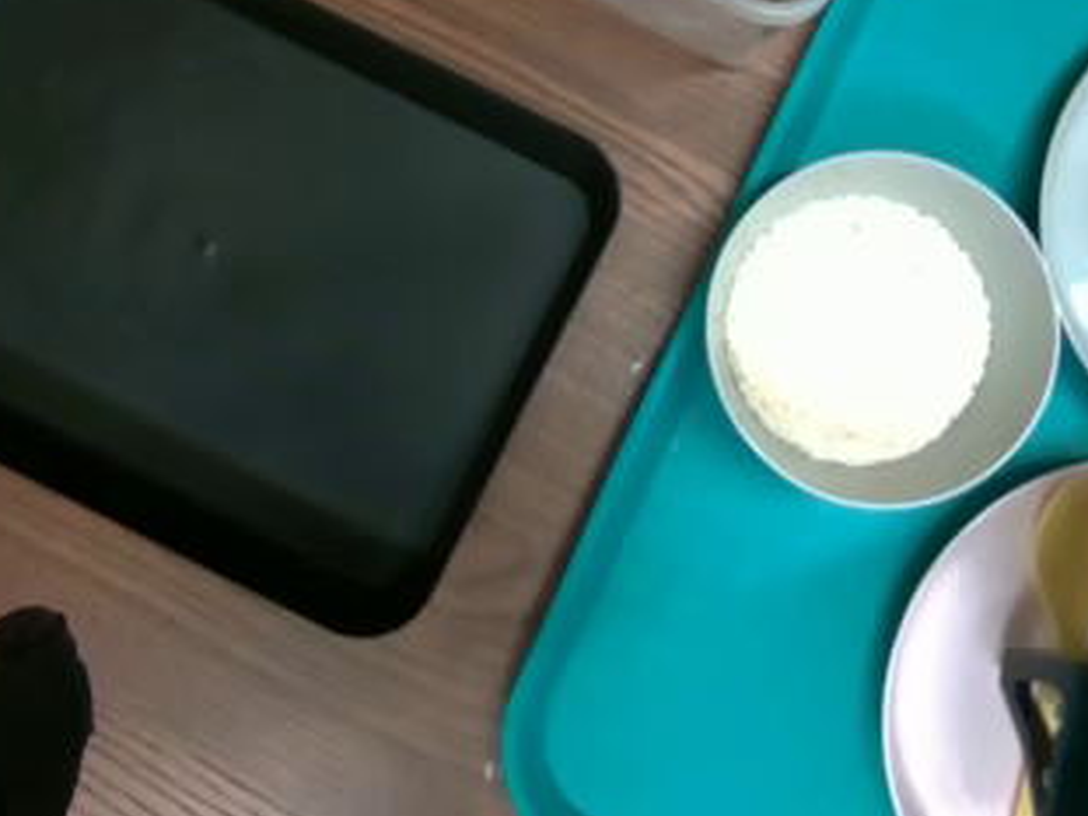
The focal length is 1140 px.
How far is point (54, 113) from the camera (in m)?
0.42
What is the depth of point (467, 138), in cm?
42.8
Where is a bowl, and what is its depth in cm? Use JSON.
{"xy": [914, 481], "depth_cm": 39.9}
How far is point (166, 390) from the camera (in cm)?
41.6
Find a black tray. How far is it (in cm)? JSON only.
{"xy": [145, 229], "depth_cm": 42.1}
